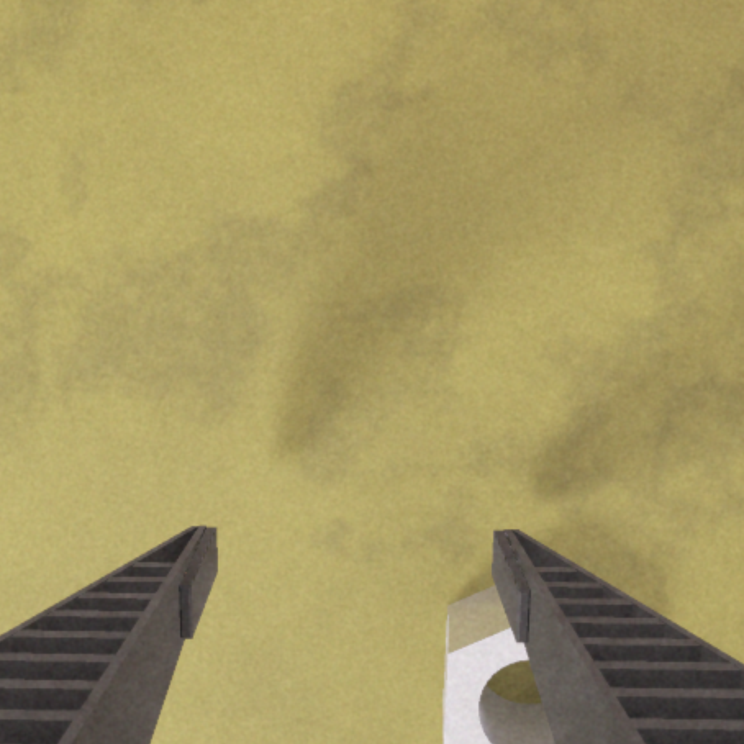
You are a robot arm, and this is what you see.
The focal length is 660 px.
Q1. Project the fingertip-to-point at (598, 40) vector onto the approach axis: how long is it? Give it in cm.
A1. 2.1

Q2. sideways + vertical offset from gripper axis to the nut @ (469, 671)
Give it in cm. Count right and up as positive.
A2. 2.5, -2.5

Q3. Starting from the current fingertip position, how should the arm move in the gripper frame to reach the point at (274, 643)? Give it in cm. Use signs: + is right and up and forward.
A3. -2.1, -3.7, 2.0

Q4. What advance is still needed to bring the fingertips level with the point at (620, 569)? Give it in cm.
A4. 1.1

Q5. Where do I need to move, side to side and up and down, to be pointing at the point at (620, 569)? Give it in cm. Positive means right and up.
A5. 6.4, -1.1

